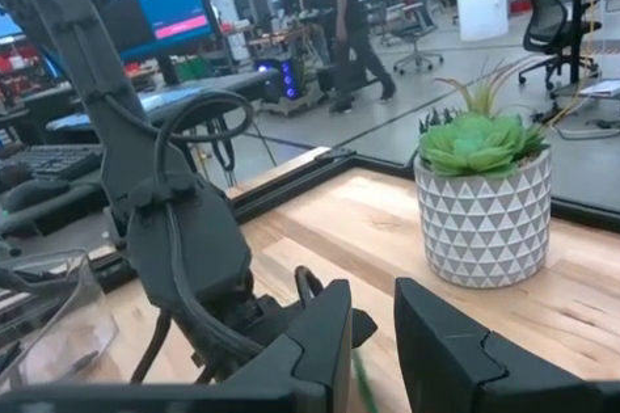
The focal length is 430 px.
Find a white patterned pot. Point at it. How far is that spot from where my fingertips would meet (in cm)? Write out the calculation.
Where the fingertips would meet: at (373, 291), depth ≈ 10.9 cm
White patterned pot: at (485, 215), depth ≈ 39.5 cm
Ahead = object depth - fingertip depth = 39.5 - 10.9 = 28.6 cm
Right of the fingertips ≈ 13.2 cm
Down from the fingertips ≈ -2.1 cm
Distance = sqrt(ahead^2 + right^2 + down^2) = sqrt(28.6^2 + 13.2^2 + (-2.1)^2) = 31.6 cm
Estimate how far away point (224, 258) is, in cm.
23.7
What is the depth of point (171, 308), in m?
0.228
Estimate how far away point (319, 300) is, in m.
0.088
